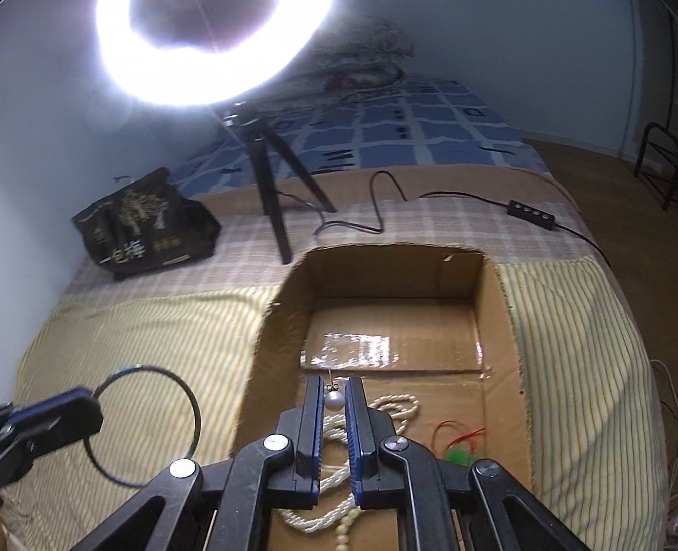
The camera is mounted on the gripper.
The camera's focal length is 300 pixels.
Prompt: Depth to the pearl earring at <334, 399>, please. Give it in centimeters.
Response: Around 11.7 cm.

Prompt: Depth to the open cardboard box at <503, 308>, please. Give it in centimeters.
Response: Around 19.4 cm.

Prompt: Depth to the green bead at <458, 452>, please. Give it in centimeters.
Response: Around 17.5 cm.

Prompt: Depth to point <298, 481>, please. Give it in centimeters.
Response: Around 6.3 cm.

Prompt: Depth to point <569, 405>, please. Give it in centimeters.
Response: Around 17.5 cm.

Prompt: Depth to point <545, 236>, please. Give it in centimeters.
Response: Around 31.5 cm.

